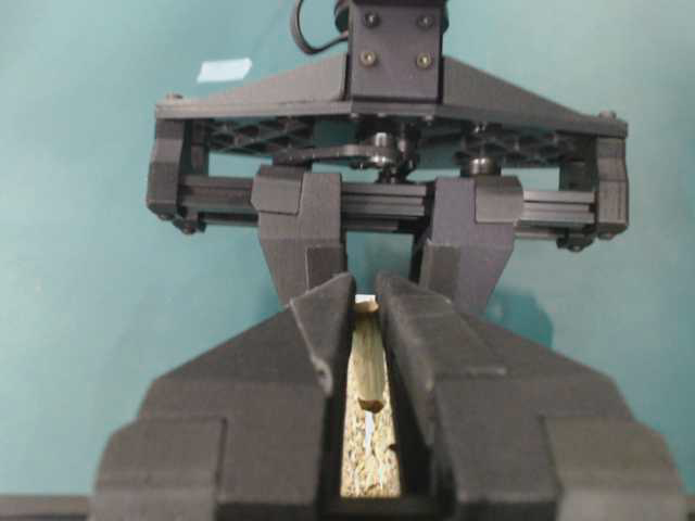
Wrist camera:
Question: How far does the spot at (146, 100) lie from the point of view of this shot?
A: 34.1 cm
B: 17.2 cm
Answer: A

Question: How far does the spot at (343, 70) lie from the point of view of this shot?
A: 19.3 cm
B: 32.8 cm
C: 11.4 cm
Answer: A

Question: How far does the spot at (42, 278) lie from the point of view of this shot?
A: 28.8 cm
B: 130.3 cm
C: 277.0 cm
D: 61.3 cm
Answer: A

Question: How far does the spot at (637, 223) lie from the point of view of this shot?
A: 55.4 cm
B: 30.1 cm
Answer: B

Question: How far does the spot at (43, 361) lie from the point of view of this shot?
A: 26.7 cm
B: 13.0 cm
C: 6.4 cm
D: 54.8 cm
Answer: A

Question: How far does the spot at (363, 47) lie from the point of view of this shot?
A: 35.3 cm
B: 19.0 cm
Answer: B

Question: distance from camera to the spot at (501, 64)?
A: 33.9 cm
B: 18.4 cm
Answer: A

